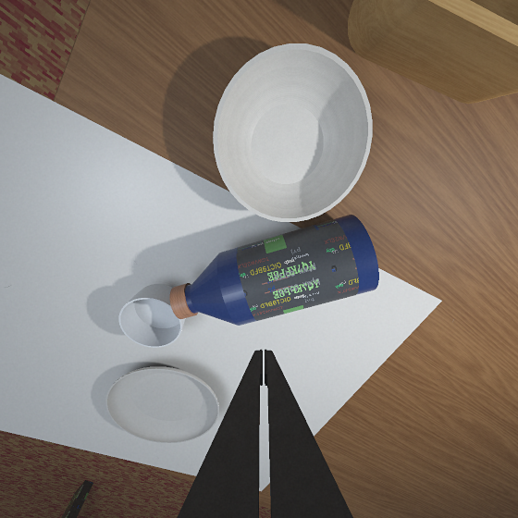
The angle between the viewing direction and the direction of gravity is 23 deg.
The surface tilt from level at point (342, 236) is 54 deg.
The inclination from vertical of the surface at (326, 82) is 36 deg.
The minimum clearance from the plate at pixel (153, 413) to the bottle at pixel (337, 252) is 0.093 m.
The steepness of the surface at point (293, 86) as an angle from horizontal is 43 deg.
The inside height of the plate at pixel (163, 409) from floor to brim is 0.015 m.
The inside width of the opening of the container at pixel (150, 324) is 0.056 m.
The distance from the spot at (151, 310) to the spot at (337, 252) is 0.197 m.
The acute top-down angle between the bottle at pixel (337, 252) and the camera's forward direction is 77 deg.
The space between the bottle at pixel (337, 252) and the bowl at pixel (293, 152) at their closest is 0.007 m.
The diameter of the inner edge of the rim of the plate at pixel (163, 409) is 0.134 m.
